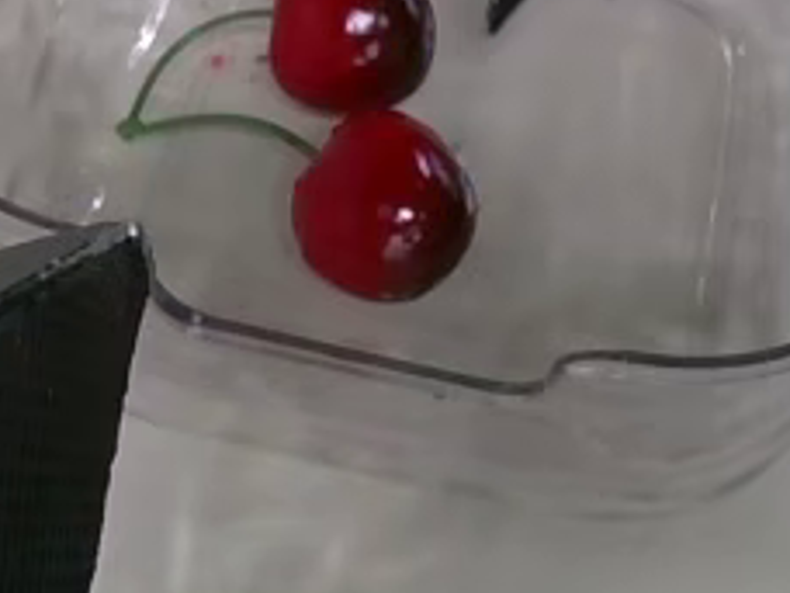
Is the glossy red cherry at (386,199)'s width bigger than 1 cm? Return a boolean.

True

How far away does the glossy red cherry at (386,199) sit from the point where this was shot, in cm?

22.5 cm

Any idea how far the bowl at (708,133) is from the glossy red cherry at (386,199), in cm?

7.4 cm

